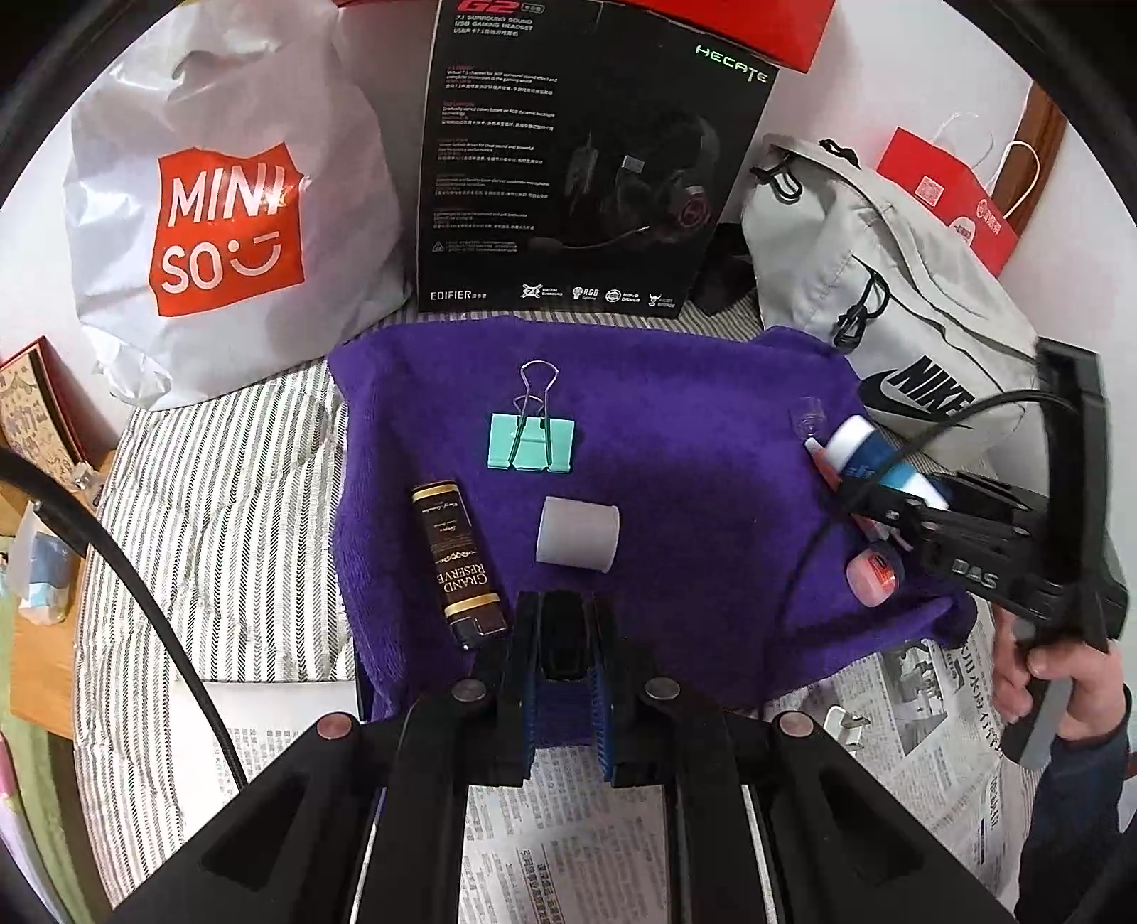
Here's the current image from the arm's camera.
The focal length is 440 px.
**What does the small grey cylinder seen at (578, 534) measure across?**
1.3 inches

**I want to know how far the grey Nike bag seen at (894, 284) is from the camera.**
9.2 inches

**If you measured straight from the black headset box seen at (590, 162) to the small pink jar seen at (874, 571) with a ruler, what would you get?**
11.7 inches

**Which of these two is further from the camera: the small grey cylinder seen at (578, 534), the purple towel seen at (674, 455)?**
the purple towel

